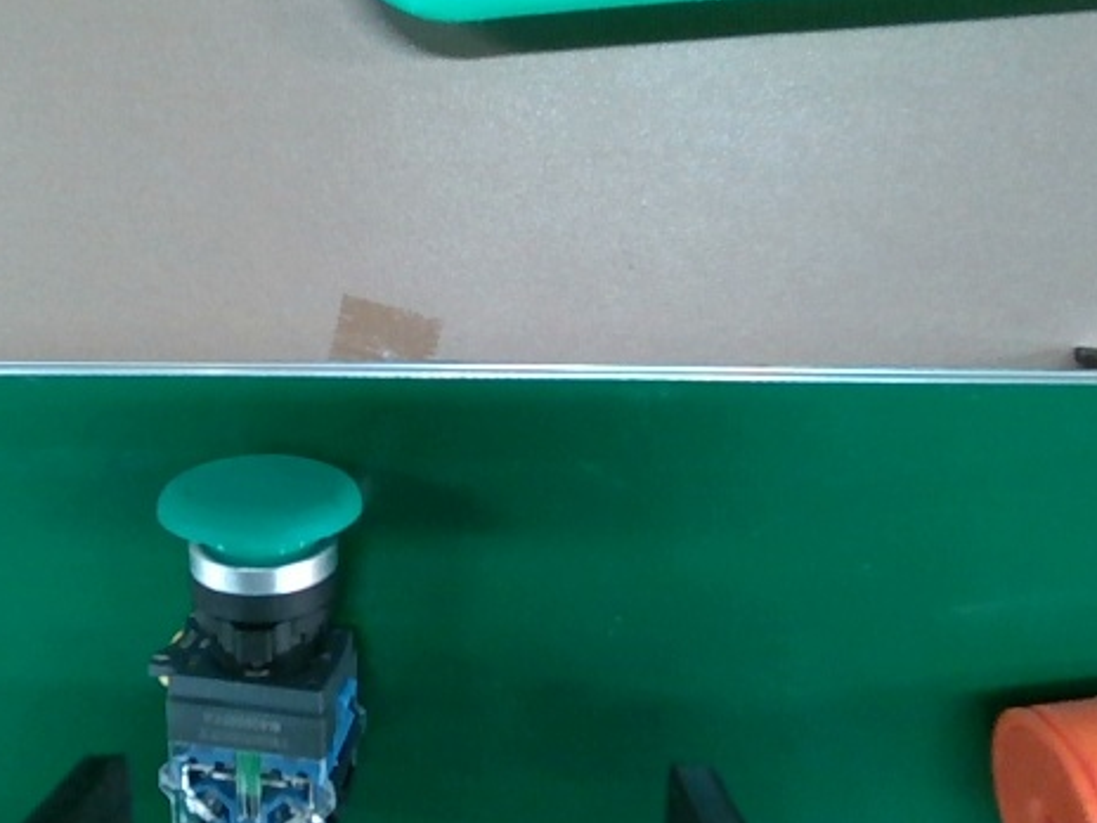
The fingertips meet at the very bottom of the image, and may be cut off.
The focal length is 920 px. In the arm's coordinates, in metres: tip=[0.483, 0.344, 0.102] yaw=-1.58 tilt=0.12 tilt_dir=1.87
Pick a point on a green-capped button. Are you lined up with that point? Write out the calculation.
Green-capped button: at (263, 509)
Going straight down, the gripper lands at: (435, 698)
Error right in the image ≈ -0.030 m
Error up in the image ≈ 0.047 m
Image right, in the arm's axes = (cos(yaw), sin(yaw)) = (cos(-1.58), sin(-1.58)) = (-0.009, -1.000)
Image up, in the arm's axes = (-sin(yaw), cos(yaw)) = (1.000, -0.009)
Move = error right × image right + error up × image up = -0.030 × (-0.009, -1.000) + 0.047 × (1.000, -0.009) = (0.047, 0.030) m
New position = tip + move = (0.483, 0.344) + (0.047, 0.030) = (0.530, 0.374) m
Distance to move = √(0.047² + 0.030²) = 0.056 m
Lined up (within 0.02 m)? 0.056 ≥ 0.02, so no
